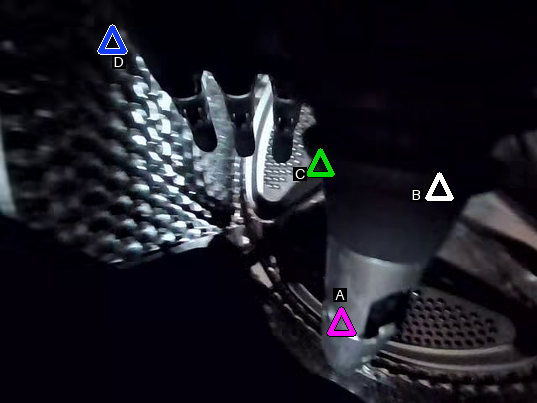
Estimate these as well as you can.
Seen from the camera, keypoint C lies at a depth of 5.3 centimetres.
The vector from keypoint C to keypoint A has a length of 5.0 centimetres.
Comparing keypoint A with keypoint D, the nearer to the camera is keypoint A.
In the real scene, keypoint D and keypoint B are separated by 12.6 centimetres, point to point.
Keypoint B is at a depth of 4.6 centimetres.
